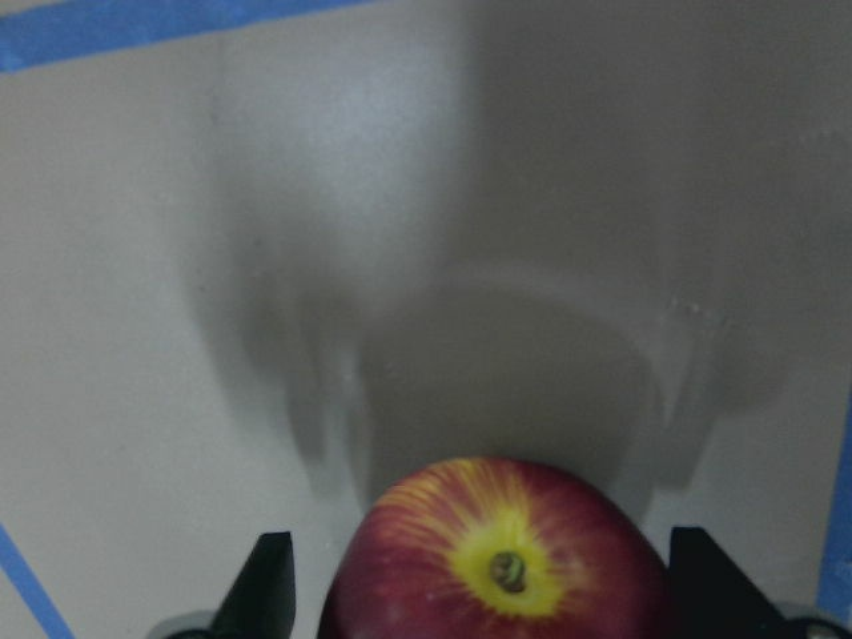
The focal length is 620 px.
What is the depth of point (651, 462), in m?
0.15
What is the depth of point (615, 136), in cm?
11.2
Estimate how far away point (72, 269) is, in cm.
13.5
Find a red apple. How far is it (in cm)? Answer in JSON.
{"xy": [481, 546], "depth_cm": 12.7}
